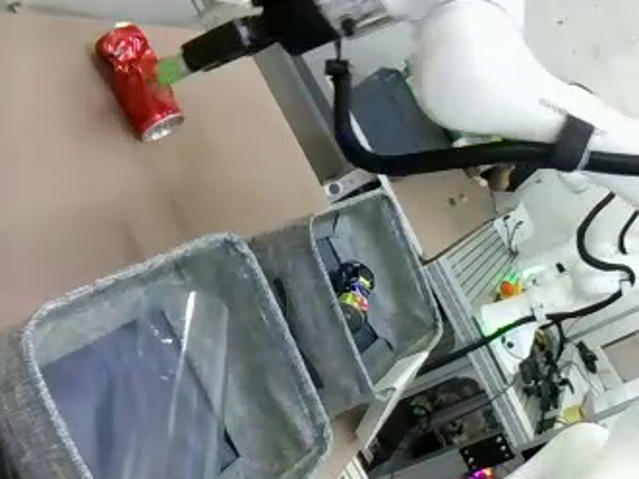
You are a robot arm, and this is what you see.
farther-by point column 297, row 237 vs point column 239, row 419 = 0.101 m
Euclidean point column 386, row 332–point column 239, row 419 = 0.357 m
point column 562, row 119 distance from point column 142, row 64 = 0.398 m
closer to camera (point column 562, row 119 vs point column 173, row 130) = Point column 562, row 119
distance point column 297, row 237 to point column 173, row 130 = 0.180 m
